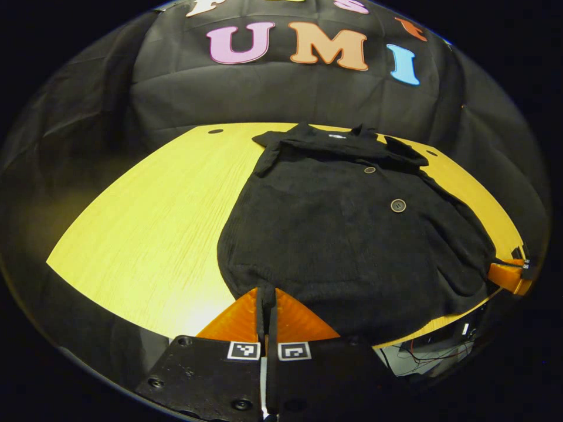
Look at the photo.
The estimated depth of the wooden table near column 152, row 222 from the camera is 205 mm.
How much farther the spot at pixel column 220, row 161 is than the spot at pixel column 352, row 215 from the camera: 121 mm.
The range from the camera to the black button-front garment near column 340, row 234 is 200 mm.
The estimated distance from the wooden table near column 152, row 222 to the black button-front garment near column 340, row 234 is 238 mm.
